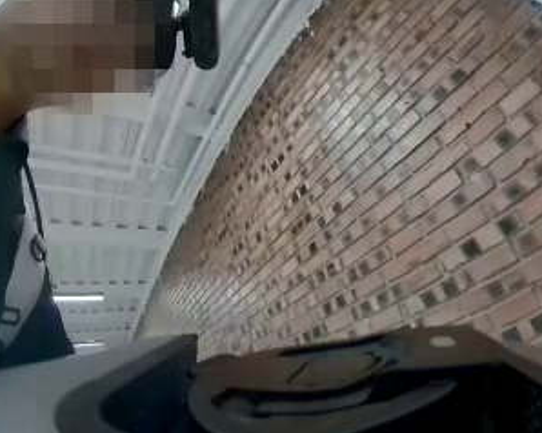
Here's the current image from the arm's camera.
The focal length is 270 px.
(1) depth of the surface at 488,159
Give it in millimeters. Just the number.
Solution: 537
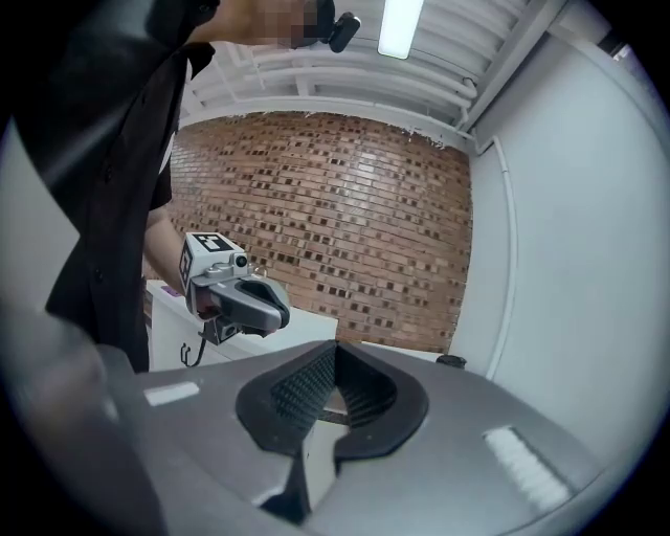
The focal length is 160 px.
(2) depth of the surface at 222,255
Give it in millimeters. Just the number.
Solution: 173
